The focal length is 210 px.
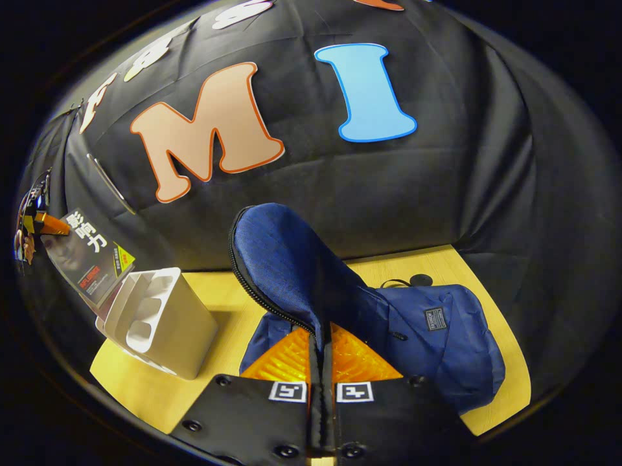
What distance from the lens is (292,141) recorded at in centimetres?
37.4

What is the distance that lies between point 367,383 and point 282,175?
41.9 centimetres

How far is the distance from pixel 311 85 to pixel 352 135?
0.148 metres

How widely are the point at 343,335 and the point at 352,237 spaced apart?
385 millimetres

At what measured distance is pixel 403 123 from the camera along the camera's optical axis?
0.323 m

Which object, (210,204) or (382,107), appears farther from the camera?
(210,204)

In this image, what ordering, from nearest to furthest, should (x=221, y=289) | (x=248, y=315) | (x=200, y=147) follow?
(x=200, y=147) < (x=248, y=315) < (x=221, y=289)

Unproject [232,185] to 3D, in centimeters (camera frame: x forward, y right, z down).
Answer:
(43.9, -17.9, -12.3)

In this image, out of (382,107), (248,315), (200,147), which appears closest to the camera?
(382,107)

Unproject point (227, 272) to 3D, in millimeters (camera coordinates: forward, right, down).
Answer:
(647, -281, 147)

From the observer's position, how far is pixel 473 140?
11.96 inches

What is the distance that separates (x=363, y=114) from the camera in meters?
0.327

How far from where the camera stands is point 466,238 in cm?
43.7

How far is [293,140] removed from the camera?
37.4 cm

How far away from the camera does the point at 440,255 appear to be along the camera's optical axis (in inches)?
18.14

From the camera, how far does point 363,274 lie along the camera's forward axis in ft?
1.573

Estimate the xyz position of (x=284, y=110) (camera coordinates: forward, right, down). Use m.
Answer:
(0.341, -0.056, -0.272)

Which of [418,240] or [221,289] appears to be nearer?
[418,240]

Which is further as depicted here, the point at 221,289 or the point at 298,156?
the point at 221,289

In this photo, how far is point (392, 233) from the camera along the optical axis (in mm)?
468

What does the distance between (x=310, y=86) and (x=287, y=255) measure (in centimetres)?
38.2

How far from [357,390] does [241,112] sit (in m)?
0.481

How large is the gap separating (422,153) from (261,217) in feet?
1.231
